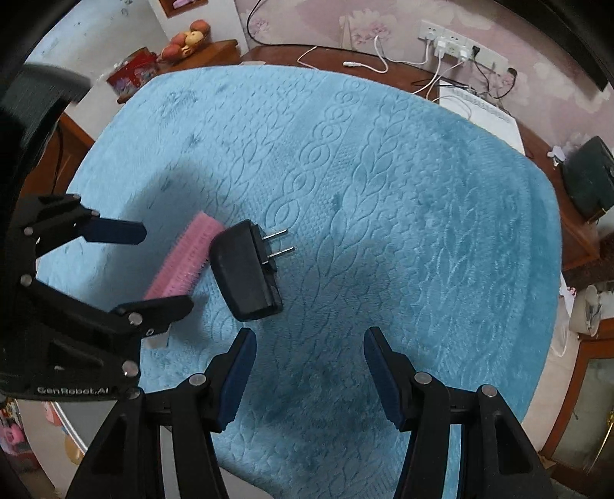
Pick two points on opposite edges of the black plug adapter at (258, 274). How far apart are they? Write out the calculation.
Actual size ≈ 5.9 cm
Edges: (237, 223), (276, 314)
Size in the image = √((276 - 237)² + (314 - 223)²) = 99 px
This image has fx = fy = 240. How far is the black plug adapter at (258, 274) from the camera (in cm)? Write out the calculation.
Depth = focal length × actual size / size in the image = 240 × 5.9 / 99 = 14.3 cm
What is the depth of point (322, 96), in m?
0.19
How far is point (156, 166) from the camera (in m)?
0.19
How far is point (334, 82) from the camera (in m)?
0.19
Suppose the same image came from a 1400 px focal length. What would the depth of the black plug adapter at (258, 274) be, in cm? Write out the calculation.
Depth = focal length × actual size / size in the image = 1400 × 5.9 / 99 = 83.4 cm
